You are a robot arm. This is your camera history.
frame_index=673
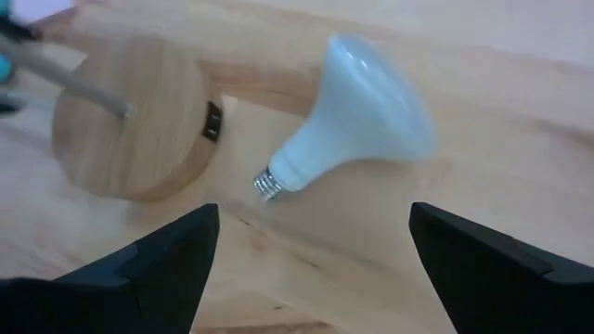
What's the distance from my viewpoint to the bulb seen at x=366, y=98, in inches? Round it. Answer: 6 inches.
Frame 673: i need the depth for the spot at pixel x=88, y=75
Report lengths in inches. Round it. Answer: 10 inches.
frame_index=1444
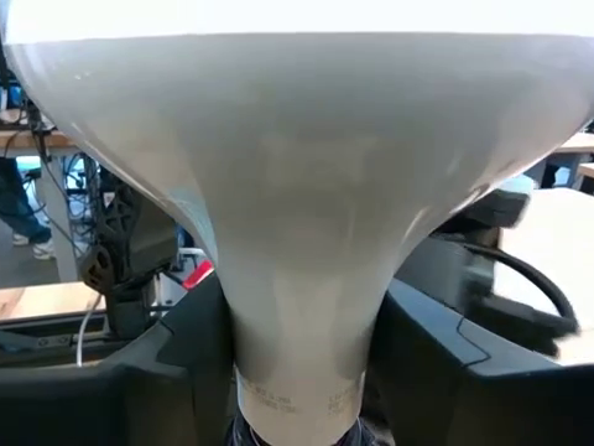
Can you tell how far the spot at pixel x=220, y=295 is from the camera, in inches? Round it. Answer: 3 inches.
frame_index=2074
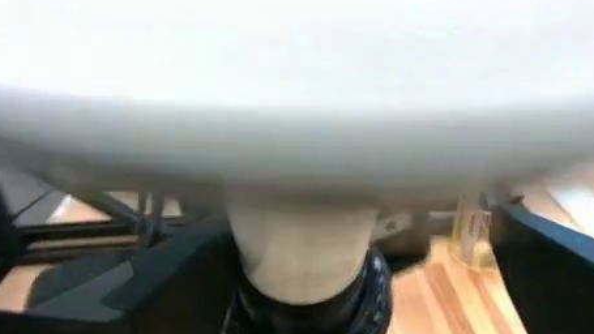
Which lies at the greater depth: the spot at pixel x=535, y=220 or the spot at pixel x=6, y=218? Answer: The spot at pixel x=6, y=218.
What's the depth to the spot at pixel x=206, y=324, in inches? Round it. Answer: 3 inches.
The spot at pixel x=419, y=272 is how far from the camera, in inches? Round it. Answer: 25 inches.
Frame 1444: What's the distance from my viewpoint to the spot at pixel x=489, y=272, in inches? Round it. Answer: 7 inches.
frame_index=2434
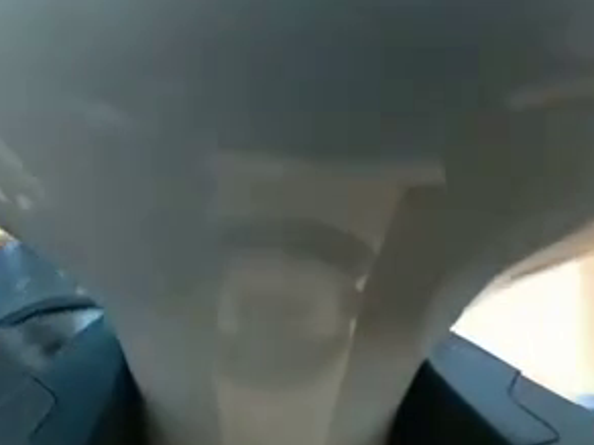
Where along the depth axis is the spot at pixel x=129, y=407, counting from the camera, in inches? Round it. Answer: 3 inches.
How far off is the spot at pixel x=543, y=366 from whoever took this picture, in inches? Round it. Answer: 29 inches.
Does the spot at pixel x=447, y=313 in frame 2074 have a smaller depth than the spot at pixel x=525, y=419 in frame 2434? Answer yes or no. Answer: No.
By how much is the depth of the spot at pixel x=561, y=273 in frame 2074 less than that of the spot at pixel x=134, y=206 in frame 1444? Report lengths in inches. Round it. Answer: 12 inches.
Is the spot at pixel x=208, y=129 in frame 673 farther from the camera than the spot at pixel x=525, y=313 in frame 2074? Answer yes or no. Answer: Yes.
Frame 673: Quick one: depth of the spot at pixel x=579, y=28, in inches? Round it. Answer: 9 inches.
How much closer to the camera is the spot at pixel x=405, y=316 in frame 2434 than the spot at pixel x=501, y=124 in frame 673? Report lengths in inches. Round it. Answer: 6 inches.
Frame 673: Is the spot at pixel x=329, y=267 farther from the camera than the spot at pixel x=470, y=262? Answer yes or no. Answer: Yes.
